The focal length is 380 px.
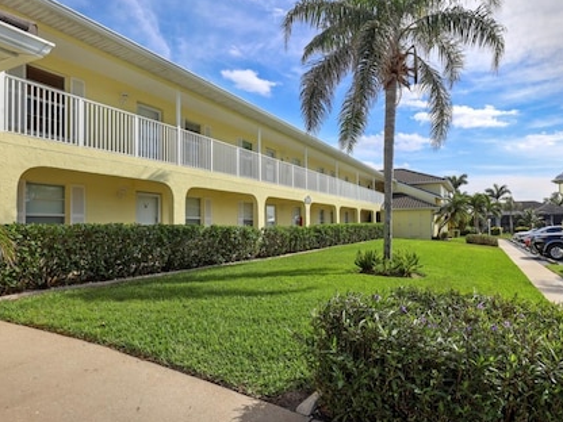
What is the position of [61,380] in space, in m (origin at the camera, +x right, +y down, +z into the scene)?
(-2.15, 1.69, 4.06)

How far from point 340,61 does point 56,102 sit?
308 inches

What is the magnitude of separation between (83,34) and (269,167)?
29.5ft

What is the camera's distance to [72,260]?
8.66 metres

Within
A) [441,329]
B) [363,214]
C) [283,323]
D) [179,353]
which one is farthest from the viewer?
[363,214]

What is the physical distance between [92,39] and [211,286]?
22.6ft

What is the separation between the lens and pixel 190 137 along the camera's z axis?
13143 millimetres

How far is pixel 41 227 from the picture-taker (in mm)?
8151

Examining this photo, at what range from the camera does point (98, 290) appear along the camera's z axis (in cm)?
820

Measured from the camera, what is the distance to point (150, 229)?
33.8 feet

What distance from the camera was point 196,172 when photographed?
13.1m

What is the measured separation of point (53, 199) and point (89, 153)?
7.68 ft

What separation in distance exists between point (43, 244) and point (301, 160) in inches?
718

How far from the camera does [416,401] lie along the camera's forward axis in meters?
2.75

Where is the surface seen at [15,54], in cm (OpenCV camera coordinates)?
(-323, -193, 505)

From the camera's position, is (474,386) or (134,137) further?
(134,137)

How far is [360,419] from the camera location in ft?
10.2

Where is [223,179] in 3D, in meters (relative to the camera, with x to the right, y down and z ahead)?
(-2.04, -1.18, 14.35)

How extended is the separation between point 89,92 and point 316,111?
22.2ft

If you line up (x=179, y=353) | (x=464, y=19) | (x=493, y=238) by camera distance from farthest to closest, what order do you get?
(x=493, y=238) → (x=464, y=19) → (x=179, y=353)

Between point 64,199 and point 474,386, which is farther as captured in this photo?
point 64,199

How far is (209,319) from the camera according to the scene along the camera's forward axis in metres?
5.93

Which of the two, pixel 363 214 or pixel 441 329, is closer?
pixel 441 329
